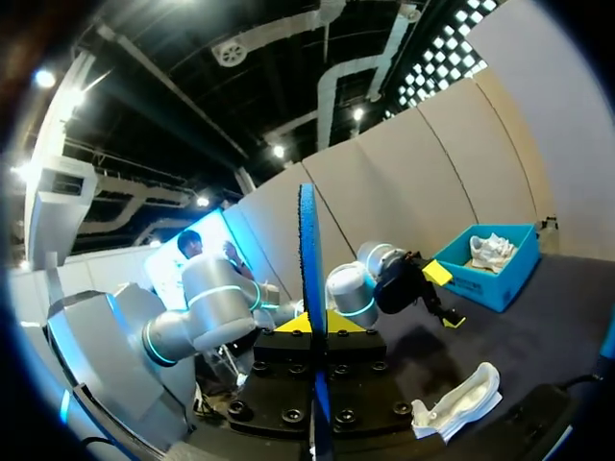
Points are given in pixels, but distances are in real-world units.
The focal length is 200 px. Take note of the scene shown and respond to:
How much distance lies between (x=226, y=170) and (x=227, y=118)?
1.846 m

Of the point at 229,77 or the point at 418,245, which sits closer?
the point at 418,245

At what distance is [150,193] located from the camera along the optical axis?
12.277ft

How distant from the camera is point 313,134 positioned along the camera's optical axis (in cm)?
547.6

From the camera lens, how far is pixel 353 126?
5378 mm

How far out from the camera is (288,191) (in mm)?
1969

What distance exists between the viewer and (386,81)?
13.814 feet

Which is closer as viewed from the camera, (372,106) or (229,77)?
(229,77)

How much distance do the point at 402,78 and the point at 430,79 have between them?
0.964 meters

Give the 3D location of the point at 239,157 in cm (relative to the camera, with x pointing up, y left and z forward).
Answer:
(238.0, 244.9, 540.3)

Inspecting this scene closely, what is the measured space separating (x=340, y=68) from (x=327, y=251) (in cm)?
414.3

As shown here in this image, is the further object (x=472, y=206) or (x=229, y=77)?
(x=229, y=77)

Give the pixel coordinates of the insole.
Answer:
(307, 279)

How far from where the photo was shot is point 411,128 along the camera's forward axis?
5.820ft

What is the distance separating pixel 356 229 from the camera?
197.7 centimetres

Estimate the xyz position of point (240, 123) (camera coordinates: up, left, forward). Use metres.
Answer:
(2.845, 2.030, 4.239)

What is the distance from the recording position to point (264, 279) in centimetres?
207.4

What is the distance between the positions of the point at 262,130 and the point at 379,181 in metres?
4.534
